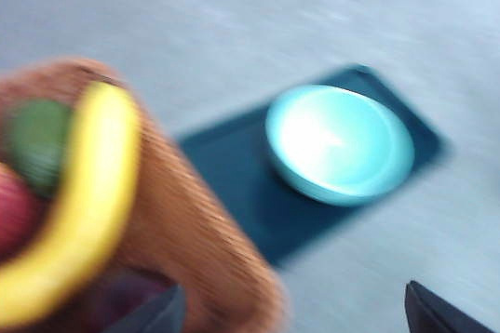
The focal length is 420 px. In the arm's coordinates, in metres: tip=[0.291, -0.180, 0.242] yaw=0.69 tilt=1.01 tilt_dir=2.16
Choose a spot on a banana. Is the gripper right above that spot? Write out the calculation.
Banana: at (80, 204)
Where the gripper would land: below the picture
Error right in the picture ~ -0.131 m
Error up in the picture ~ 0.121 m
Picture right, in the arm's axes = (cos(yaw), sin(yaw)) = (cos(0.69), sin(0.69)) = (0.771, 0.637)
Picture up, in the arm's axes = (-sin(yaw), cos(yaw)) = (-0.637, 0.771)
Move = error right * picture right + error up * picture up = -0.131 * (0.771, 0.637) + 0.121 * (-0.637, 0.771) = (-0.178, 0.010) m
Target = tip + move = (0.291, -0.180) + (-0.178, 0.010) = (0.113, -0.170) m
Length of the move = sqrt((-0.178)**2 + 0.010**2) = 0.178 m
Lined up (within 0.02 m)? 0.178 >= 0.02, so no
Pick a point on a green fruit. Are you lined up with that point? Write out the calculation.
Green fruit: at (38, 141)
Where the gripper would land: below the picture
Error right in the picture ~ -0.169 m
Error up in the picture ~ 0.166 m
Picture right, in the arm's axes = (cos(yaw), sin(yaw)) = (cos(0.69), sin(0.69)) = (0.771, 0.637)
Picture up, in the arm's axes = (-sin(yaw), cos(yaw)) = (-0.637, 0.771)
Move = error right * picture right + error up * picture up = -0.169 * (0.771, 0.637) + 0.166 * (-0.637, 0.771) = (-0.236, 0.020) m
Target = tip + move = (0.291, -0.180) + (-0.236, 0.020) = (0.055, -0.160) m
Length of the move = sqrt((-0.236)**2 + 0.020**2) = 0.237 m
Lined up (within 0.02 m)? 0.237 >= 0.02, so no
